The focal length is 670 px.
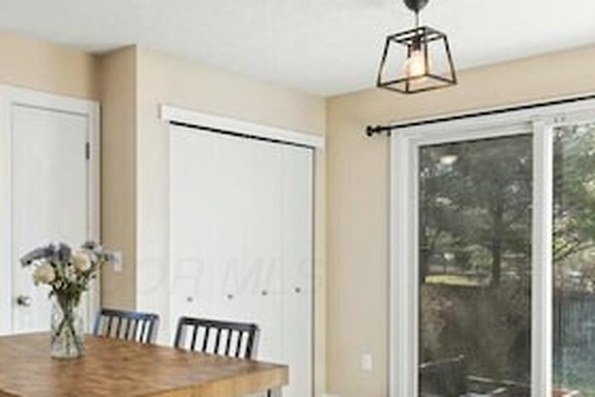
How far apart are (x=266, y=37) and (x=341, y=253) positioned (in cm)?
200

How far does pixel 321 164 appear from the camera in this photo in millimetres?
5411

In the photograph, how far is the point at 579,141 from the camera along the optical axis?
4.46 metres

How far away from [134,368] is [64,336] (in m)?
0.35

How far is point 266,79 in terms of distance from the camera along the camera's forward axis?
16.0 feet

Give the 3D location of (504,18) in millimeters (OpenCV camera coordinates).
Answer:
(1035, -912, 3819)

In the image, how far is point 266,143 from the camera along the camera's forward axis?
4.93 m

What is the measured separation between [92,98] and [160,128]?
481 millimetres

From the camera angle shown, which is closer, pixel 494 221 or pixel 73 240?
pixel 73 240

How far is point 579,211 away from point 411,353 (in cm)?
146

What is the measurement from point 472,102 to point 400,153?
0.59m

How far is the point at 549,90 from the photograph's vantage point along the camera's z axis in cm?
451

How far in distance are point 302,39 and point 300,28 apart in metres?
0.18

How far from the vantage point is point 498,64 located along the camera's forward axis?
4702 mm

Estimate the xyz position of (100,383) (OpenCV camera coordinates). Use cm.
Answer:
(-54, 51, 175)

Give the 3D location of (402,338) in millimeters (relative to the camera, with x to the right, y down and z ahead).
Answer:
(738, 1030, 4949)

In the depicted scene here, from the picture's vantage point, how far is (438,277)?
16.2 ft

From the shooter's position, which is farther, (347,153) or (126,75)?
(347,153)

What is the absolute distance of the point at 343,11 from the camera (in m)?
3.59

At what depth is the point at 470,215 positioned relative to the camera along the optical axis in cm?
485

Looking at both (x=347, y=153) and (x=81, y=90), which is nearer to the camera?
(x=81, y=90)
